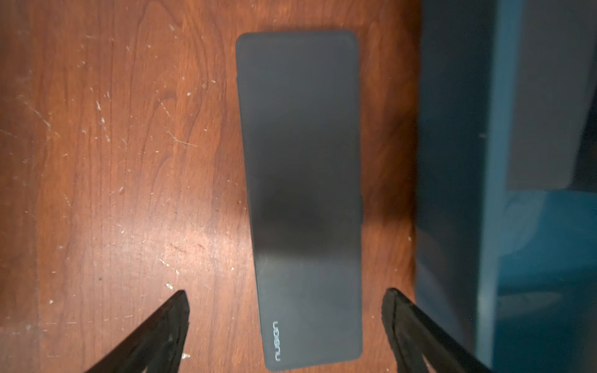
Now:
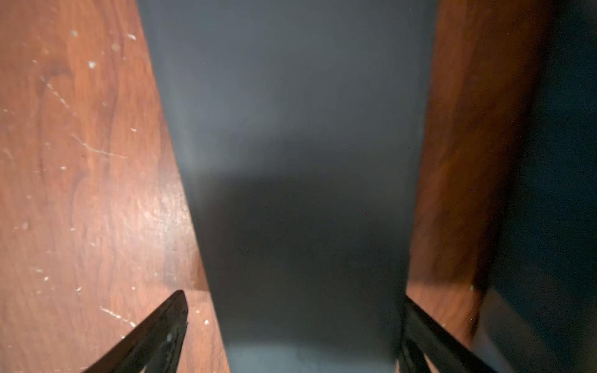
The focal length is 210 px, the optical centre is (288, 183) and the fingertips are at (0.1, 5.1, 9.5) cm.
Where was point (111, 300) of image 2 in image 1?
[166, 251]
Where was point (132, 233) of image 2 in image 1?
[191, 196]
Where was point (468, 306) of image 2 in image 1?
[409, 253]
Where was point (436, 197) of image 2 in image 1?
[378, 174]
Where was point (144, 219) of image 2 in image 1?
[201, 187]
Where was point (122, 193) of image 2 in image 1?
[190, 169]
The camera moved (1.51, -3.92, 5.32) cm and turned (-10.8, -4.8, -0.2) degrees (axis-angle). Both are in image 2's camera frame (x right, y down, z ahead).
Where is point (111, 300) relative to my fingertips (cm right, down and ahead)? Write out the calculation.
Match in image 1: (166, 251)
Lens distortion: small
Without the rotation = (166, 251) rotated by (10.8, 4.8, 0.2) degrees = (193, 207)
Shift in y = 207 − 300 = -93 px
Pixels from centre = 207 − 183 = 24 px
Depth = (focal length × move down − pixels from centre × move ahead) / shift = (210 × (-3.92) − 24 × 5.32) / (-93) = (-823.2 − 127.68) / (-93) = -950.88 / (-93) = 10.2 cm
Right of the camera ≈ -8.6 cm
Down from the camera ≈ 5.3 cm
From the fingertips = (right, down, depth) − fingertips = (-8.6, 5.3, 10.2) − (0.1, 5.1, 9.5) = (-8.7, 0.2, 0.7) cm
If I closed now, would that point be between the fingertips? no
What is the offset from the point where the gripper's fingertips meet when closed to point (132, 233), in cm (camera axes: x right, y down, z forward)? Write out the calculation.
Match in image 1: (191, 196)
Lens distortion: small
Without the rotation = (191, 196) rotated by (10.8, 4.8, 0.2) degrees = (211, 156)
Shift in x = 211 − 132 = 79 px
Pixels from centre = 211 − 288 = -77 px
Depth = (focal length × move right − pixels from centre × move ahead) / shift = (210 × 1.51 − (-77) × 5.32) / 79 = (317.1 − (-409.64)) / 79 = 726.74 / 79 = 9.2 cm
Right of the camera = (x − centre x) × depth / focal length = (132 − 288) × 9.2 / 210 = -6.8 cm
Down from the camera = (y − centre y) × depth / focal length = (233 − 183) × 9.2 / 210 = 2.2 cm
From the fingertips = (right, down, depth) − fingertips = (-6.8, 2.2, 9.2) − (0.1, 5.1, 9.5) = (-6.9, -2.9, -0.3) cm
If I closed now, would that point be between the fingertips? no
